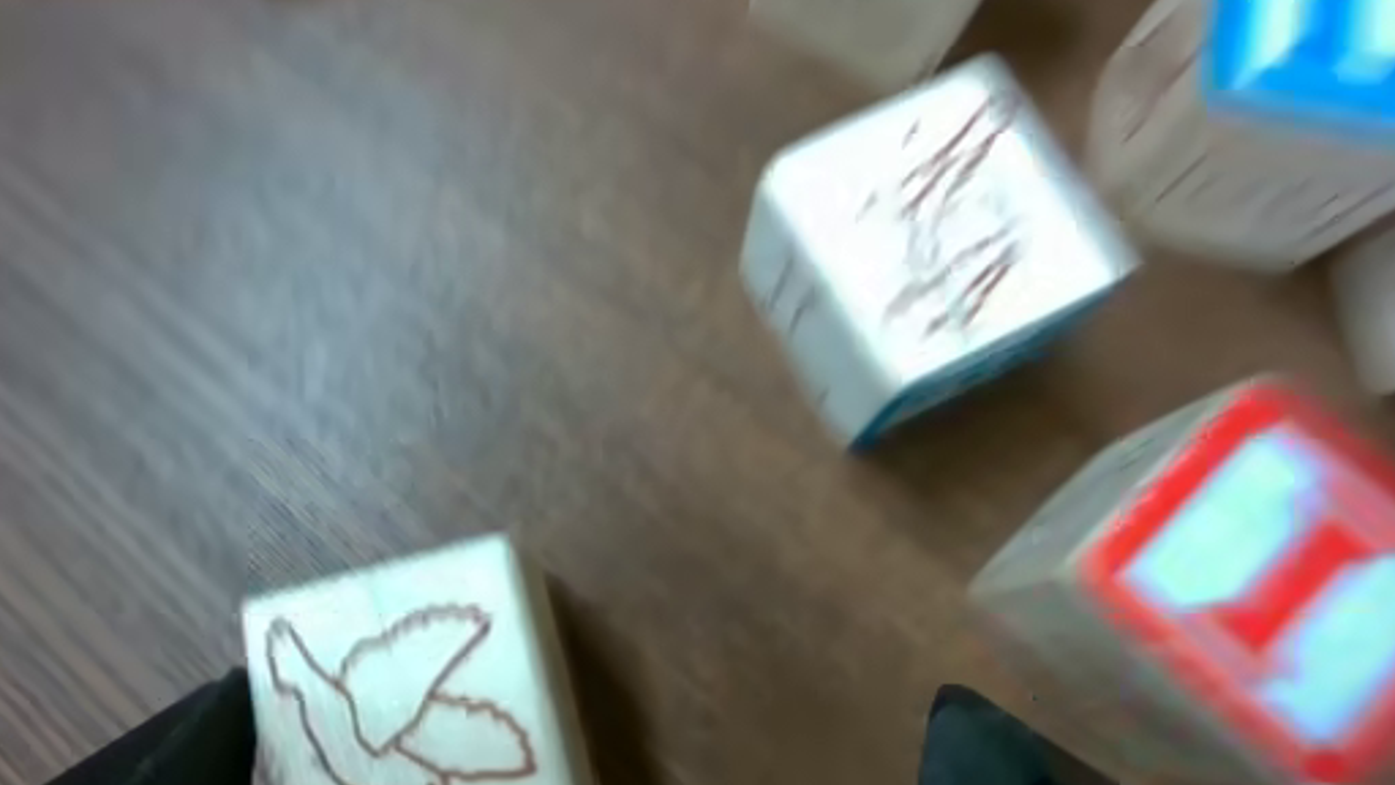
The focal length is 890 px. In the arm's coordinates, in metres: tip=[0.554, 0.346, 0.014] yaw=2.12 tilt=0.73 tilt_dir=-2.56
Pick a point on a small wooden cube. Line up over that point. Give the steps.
Small wooden cube: pixel (412, 696)
Spot straight below the gripper: (586, 728)
Error right in the image: about -0.017 m
Error up in the image: about 0.003 m
Image right, in the arm's axes = (cos(yaw), sin(yaw)) = (cos(2.12), sin(2.12)) = (-0.522, 0.853)
Image up, in the arm's axes = (-sin(yaw), cos(yaw)) = (-0.853, -0.522)
Move = error right * image right + error up * image up = -0.017 * (-0.522, 0.853) + 0.003 * (-0.853, -0.522) = (0.006, -0.016) m
Target = tip + move = (0.554, 0.346) + (0.006, -0.016) = (0.560, 0.330) m
Distance to move = sqrt(0.006^2 + (-0.016)^2) = 0.017 m
Lined up before moving (within 0.02 m)? 0.017 < 0.02, so yes
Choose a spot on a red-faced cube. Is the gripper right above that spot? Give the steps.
Red-faced cube: pixel (1230, 581)
Spot straight below the gripper: (586, 728)
Error right in the image: about 0.065 m
Error up in the image: about 0.015 m
Image right, in the arm's axes = (cos(yaw), sin(yaw)) = (cos(2.12), sin(2.12)) = (-0.522, 0.853)
Image up, in the arm's axes = (-sin(yaw), cos(yaw)) = (-0.853, -0.522)
Move = error right * image right + error up * image up = 0.065 * (-0.522, 0.853) + 0.015 * (-0.853, -0.522) = (-0.047, 0.048) m
Target = tip + move = (0.554, 0.346) + (-0.047, 0.048) = (0.507, 0.394) m
Distance to move = sqrt((-0.047)^2 + 0.048^2) = 0.067 m
Lined up (within 0.02 m)? 0.067 >= 0.02, so no
